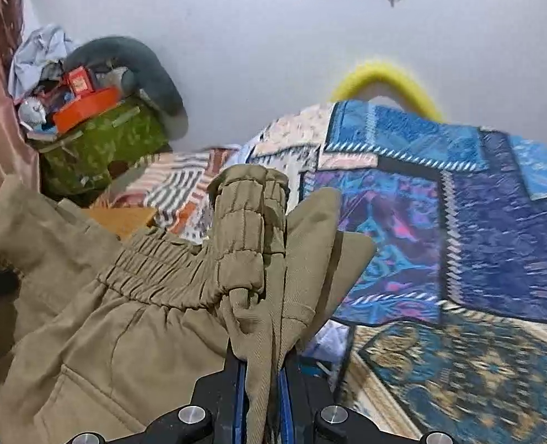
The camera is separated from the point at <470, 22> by 88.5 cm.
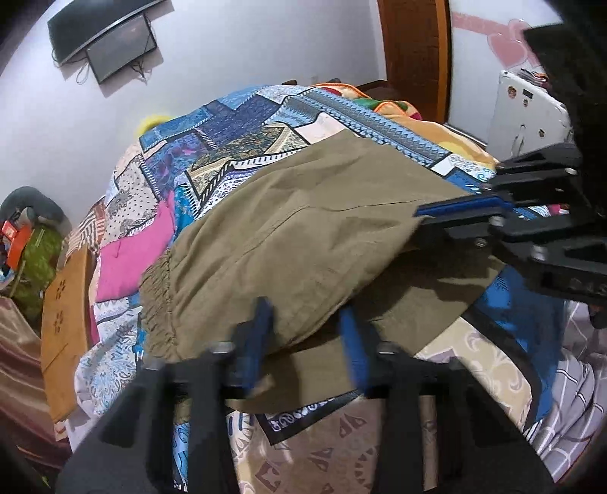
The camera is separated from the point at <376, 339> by 8.5 cm.
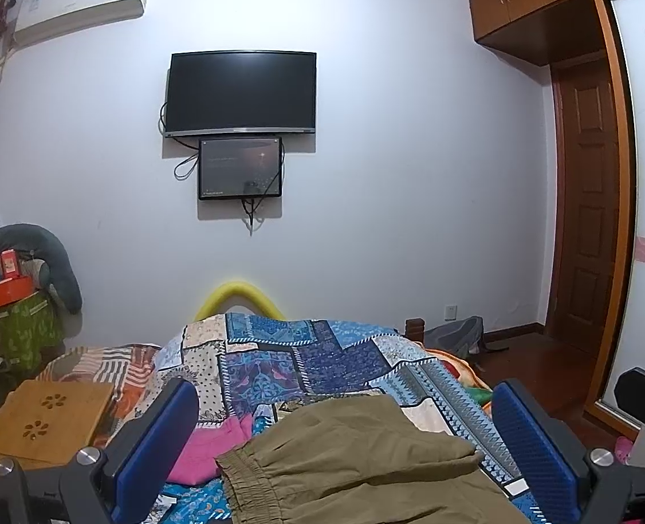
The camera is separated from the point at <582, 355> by 181.1 cm.
